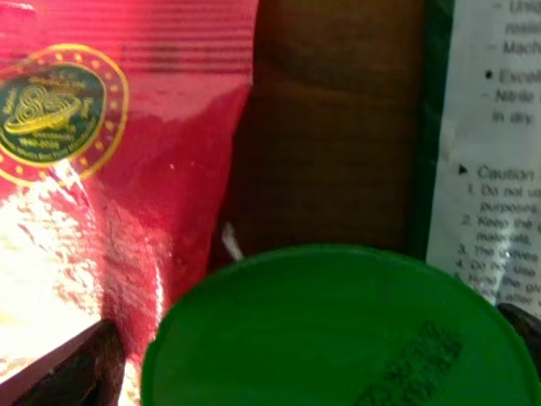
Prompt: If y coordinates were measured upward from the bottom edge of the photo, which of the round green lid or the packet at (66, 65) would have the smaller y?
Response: the round green lid

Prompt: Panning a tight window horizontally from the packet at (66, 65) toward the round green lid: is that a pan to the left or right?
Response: right

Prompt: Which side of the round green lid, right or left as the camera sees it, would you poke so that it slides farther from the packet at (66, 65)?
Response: left

